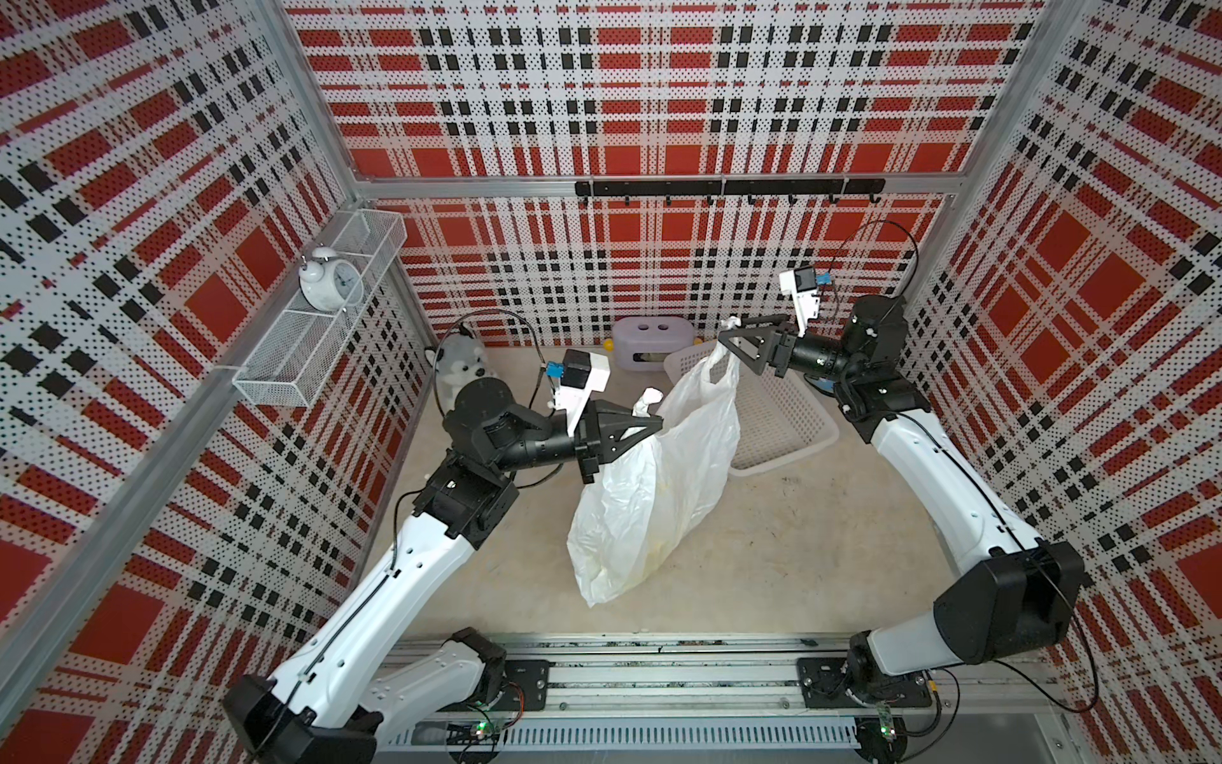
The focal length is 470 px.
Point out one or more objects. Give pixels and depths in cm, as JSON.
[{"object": "white alarm clock", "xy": [330, 283], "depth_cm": 70.8}, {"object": "metal base rail", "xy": [655, 698], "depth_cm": 74.3}, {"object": "white wire mesh shelf", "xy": [289, 367], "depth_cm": 69.2}]
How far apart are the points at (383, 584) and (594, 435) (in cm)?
24.0
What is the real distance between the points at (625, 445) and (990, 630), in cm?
38.9
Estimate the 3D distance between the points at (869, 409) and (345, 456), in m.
0.916
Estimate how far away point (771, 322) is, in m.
0.707
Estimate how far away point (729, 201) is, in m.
0.966
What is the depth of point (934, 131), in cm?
86.2
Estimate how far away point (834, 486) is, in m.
0.984
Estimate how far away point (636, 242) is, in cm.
104.4
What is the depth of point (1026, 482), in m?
0.805
